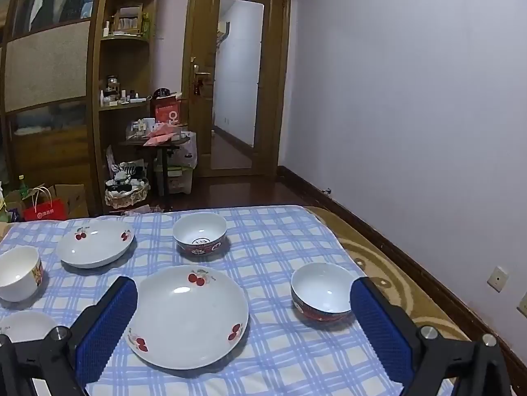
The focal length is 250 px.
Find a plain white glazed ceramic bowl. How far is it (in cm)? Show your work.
Position in the image: (200, 232)
Edges: (172, 233), (225, 233)
Size in pixels = 225 - 172 = 53 px
Real size ~ 11.0 cm
Depth = focal length * real size / size in pixels = 250 * 11.0 / 53 = 51.9 cm
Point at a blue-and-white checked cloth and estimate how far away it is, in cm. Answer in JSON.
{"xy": [302, 393], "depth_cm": 23.6}
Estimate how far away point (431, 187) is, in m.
0.958
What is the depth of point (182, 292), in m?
0.394
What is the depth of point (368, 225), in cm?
140.4
